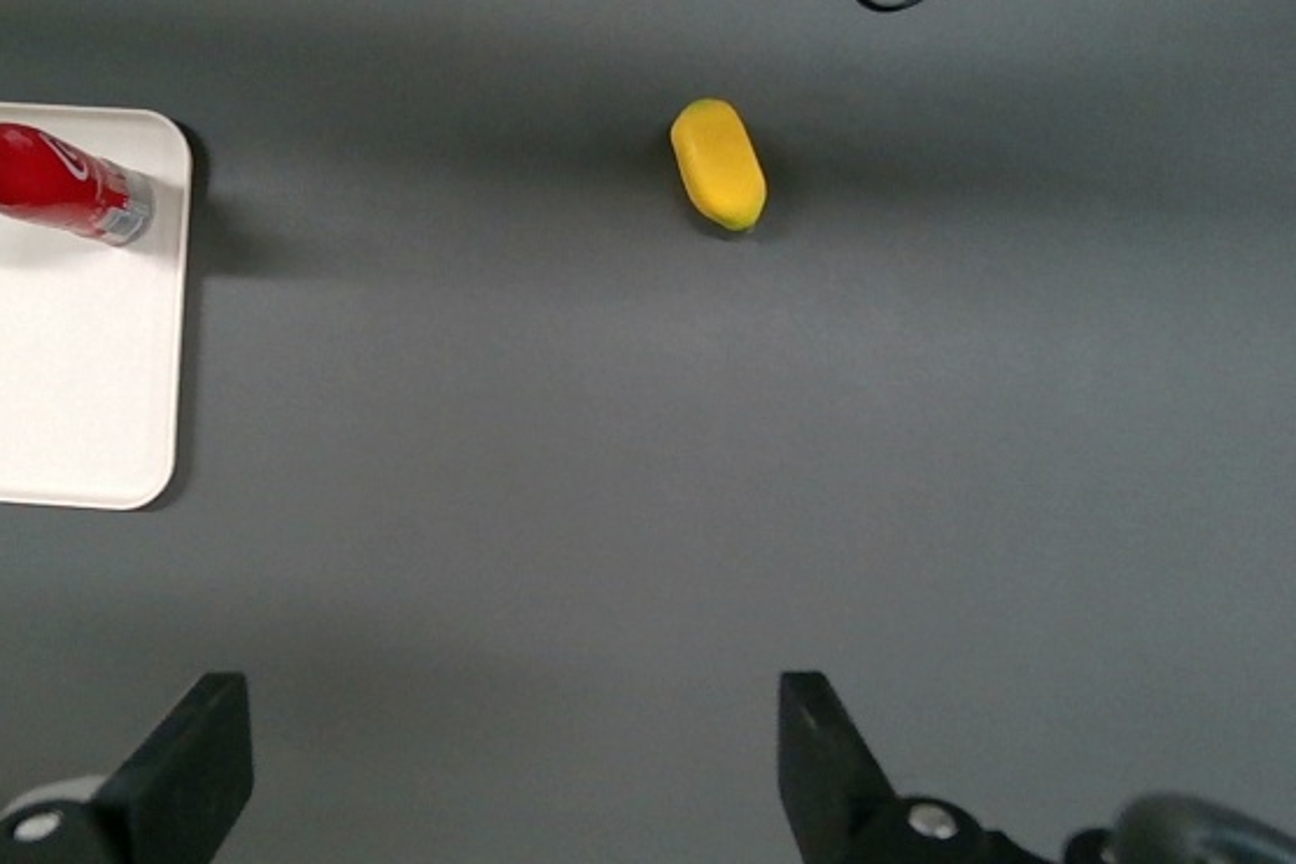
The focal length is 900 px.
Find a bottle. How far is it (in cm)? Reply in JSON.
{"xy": [15, 168], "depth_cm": 47.0}
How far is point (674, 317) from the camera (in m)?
0.602
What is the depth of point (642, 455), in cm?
60.2
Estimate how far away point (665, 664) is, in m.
0.603
